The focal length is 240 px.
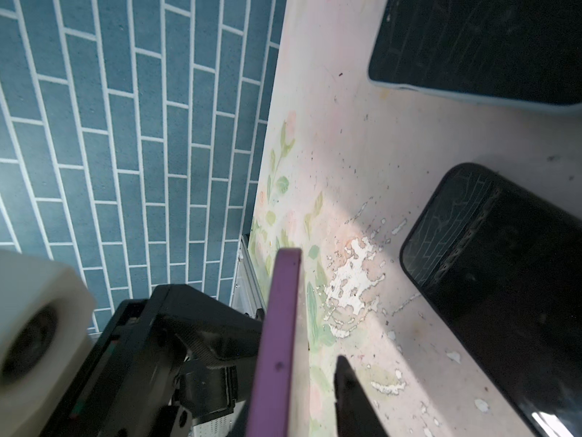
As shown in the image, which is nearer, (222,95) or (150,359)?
(150,359)

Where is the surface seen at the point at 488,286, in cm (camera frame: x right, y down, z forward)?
(9.7, 3.1, 11.6)

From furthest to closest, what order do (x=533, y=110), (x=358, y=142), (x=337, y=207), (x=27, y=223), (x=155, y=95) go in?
(x=27, y=223) → (x=155, y=95) → (x=337, y=207) → (x=358, y=142) → (x=533, y=110)

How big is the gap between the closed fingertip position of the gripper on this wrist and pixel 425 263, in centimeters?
10.0

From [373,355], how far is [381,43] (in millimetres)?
229

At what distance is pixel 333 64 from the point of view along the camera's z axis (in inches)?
10.31

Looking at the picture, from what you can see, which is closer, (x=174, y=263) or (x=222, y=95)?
(x=222, y=95)

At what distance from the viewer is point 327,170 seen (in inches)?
10.58

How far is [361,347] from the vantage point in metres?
0.212

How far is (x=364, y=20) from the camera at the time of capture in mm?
219

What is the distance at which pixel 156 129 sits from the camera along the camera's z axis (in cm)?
45.8

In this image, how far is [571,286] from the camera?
3.51 inches

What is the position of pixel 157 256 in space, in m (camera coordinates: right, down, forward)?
(-0.308, 0.084, 0.582)

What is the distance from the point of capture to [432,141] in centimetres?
15.5

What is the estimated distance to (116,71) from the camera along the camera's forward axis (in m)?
0.402

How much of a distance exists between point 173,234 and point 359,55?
50.7 cm

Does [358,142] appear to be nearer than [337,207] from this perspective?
Yes

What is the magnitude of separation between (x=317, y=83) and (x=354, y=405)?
0.979 feet

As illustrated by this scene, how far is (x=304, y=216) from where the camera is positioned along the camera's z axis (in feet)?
1.042

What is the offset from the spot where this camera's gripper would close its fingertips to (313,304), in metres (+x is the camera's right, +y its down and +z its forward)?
(0.024, 0.043, 0.201)

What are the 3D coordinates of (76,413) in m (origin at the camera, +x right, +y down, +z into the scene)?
(-0.076, 0.064, 0.088)

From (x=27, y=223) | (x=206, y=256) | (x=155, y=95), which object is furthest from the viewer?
(x=206, y=256)

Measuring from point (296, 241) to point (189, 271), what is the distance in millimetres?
412

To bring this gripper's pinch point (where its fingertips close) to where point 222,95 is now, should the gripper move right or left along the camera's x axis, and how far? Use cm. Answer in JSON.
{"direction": "left", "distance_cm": 12.8}

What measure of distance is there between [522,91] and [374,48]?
118mm

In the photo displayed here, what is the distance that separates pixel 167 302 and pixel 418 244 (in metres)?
0.146

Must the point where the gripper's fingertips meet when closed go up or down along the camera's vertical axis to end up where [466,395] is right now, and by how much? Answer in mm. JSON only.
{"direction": "down", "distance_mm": 40}
